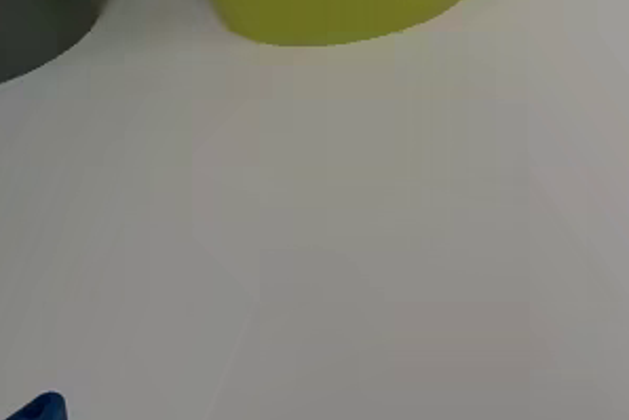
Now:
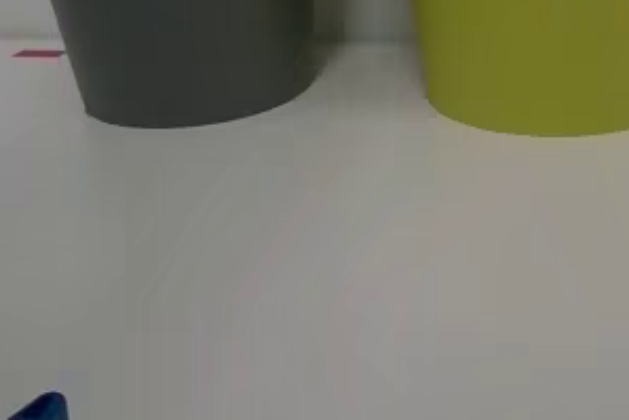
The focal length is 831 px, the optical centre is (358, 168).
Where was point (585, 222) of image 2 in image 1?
[392, 134]
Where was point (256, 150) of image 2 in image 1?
[43, 110]
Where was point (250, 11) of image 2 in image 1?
out of view
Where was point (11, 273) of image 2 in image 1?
out of view
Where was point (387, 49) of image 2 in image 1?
out of view
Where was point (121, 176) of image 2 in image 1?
out of view
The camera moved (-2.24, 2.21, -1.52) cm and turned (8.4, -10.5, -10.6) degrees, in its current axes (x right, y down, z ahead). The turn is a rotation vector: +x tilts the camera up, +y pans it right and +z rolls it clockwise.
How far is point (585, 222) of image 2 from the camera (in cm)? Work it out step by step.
In image 1: (392, 134)
Lens distortion: small
Without the rotation = (392, 134) rotated by (-8.4, 10.5, 10.6) degrees = (542, 278)
Shift in y = 278 - 222 = 56 px
Pixels from centre = 278 - 168 = 110 px
Depth = (focal length × move down - pixels from centre × move ahead) / shift = (831 × 2.21 - 110 × (-1.52)) / 56 = (1836.51 - (-167.2)) / 56 = 2003.71 / 56 = 35.8 cm
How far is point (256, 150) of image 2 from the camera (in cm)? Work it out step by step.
In image 1: (43, 110)
Lens distortion: small
Without the rotation = (43, 110) rotated by (-8.4, 10.5, 10.6) degrees = (212, 191)
Shift in x = 212 - 256 = -44 px
Pixels from centre = 212 - 358 = -146 px
Depth = (focal length × move right - pixels from centre × move ahead) / shift = (831 × (-2.24) - (-146) × (-1.52)) / (-44) = (-1861.44 - 221.92) / (-44) = -2083.36 / (-44) = 47.3 cm
